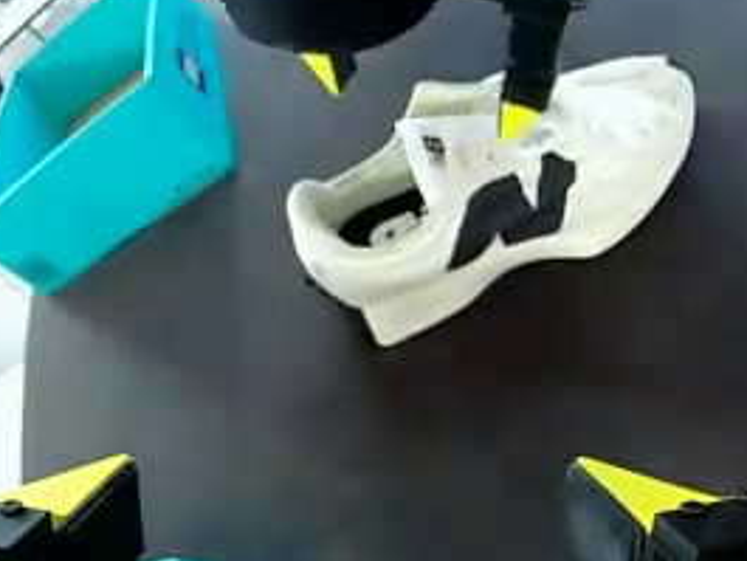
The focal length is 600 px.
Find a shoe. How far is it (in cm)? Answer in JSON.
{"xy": [452, 207], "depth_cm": 33.6}
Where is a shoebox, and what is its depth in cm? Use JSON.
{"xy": [114, 131], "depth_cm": 52.4}
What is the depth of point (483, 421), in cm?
35.1
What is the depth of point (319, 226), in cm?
37.3
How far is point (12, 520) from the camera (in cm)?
6.8
